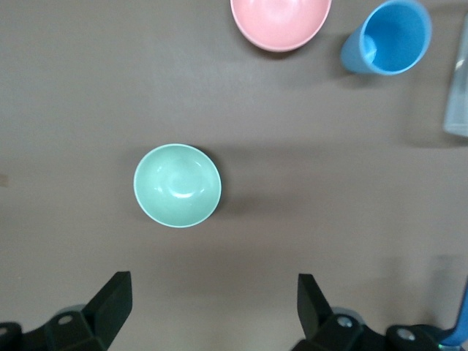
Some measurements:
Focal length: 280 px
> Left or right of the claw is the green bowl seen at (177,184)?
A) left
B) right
A)
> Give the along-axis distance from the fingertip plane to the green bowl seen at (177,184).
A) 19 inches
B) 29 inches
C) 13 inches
C)
